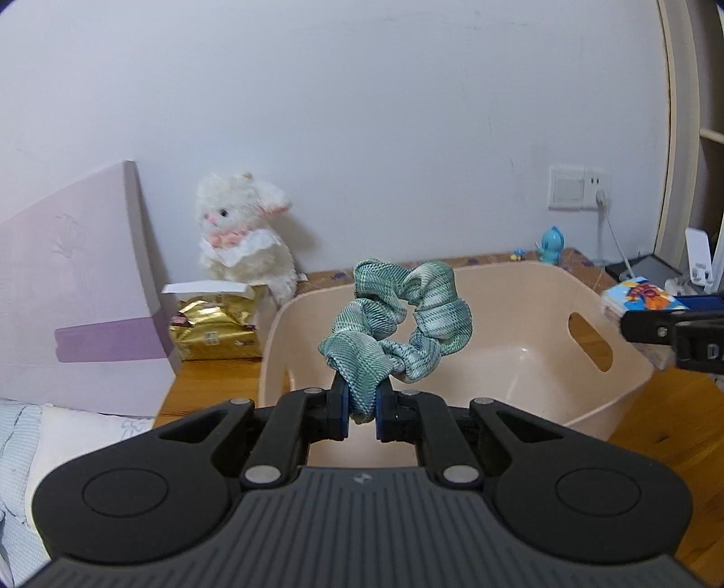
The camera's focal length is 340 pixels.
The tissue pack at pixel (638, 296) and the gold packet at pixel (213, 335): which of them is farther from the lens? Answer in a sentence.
The gold packet is the farther one.
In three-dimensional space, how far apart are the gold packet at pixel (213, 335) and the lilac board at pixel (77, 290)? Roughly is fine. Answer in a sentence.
That's roughly 0.42 m.
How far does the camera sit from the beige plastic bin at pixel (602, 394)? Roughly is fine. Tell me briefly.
Approximately 0.25 m.
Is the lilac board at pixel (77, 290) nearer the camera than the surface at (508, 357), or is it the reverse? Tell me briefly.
The surface at (508, 357), it seems.
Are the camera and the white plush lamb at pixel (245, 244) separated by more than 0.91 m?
no
